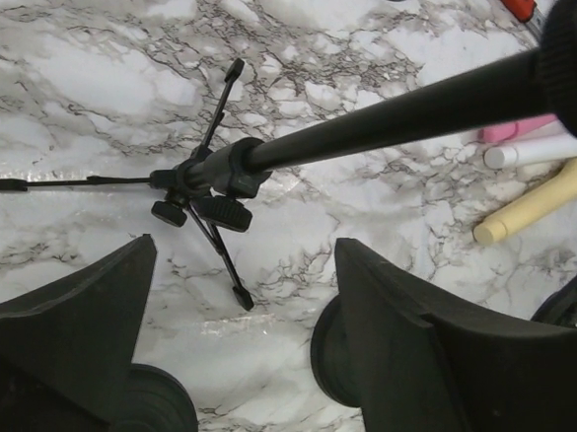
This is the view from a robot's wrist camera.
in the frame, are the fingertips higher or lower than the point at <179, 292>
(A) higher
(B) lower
A
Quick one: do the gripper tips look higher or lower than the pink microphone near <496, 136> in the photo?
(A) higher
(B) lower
B
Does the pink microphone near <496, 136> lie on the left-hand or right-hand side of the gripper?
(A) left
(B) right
B
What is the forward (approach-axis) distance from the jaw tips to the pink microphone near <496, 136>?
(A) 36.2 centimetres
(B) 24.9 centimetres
B
